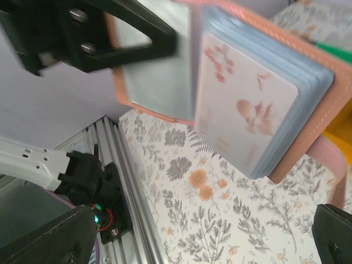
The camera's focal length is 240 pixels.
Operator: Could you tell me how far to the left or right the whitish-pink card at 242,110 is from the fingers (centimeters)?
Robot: 1.9 cm to the right
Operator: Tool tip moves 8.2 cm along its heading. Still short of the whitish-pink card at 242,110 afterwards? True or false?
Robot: False
